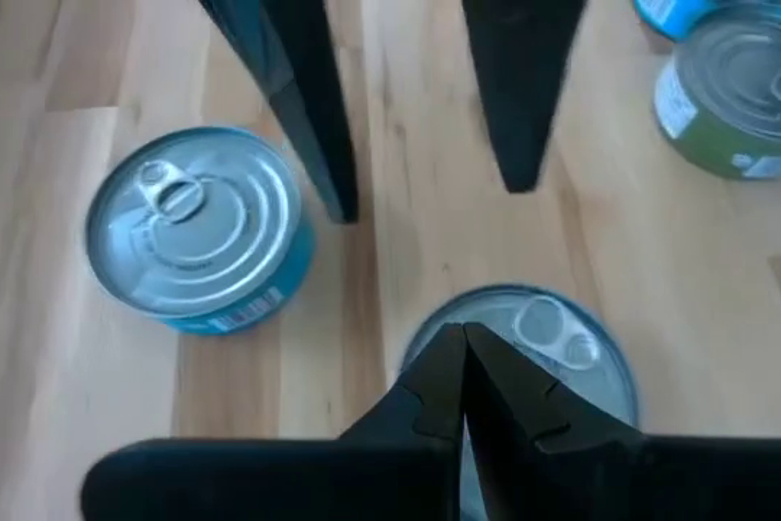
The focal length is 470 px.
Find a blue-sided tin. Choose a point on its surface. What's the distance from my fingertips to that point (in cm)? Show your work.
Where the fingertips would meet: pixel (467, 347), depth: about 11.0 cm
Blue-sided tin: pixel (200, 233), depth: about 18.4 cm
Forward = object depth - fingertip depth = 18.4 - 11.0 = 7.4 cm
Right of the fingertips: about -9.8 cm
Down from the fingertips: about -3.1 cm
Distance = sqrt(forward^2 + right^2 + down^2) = sqrt(7.4^2 + (-9.8)^2 + (-3.1)^2) = 12.7 cm
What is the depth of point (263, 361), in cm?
19.7
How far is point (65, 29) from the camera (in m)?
0.265
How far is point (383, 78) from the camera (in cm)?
25.4
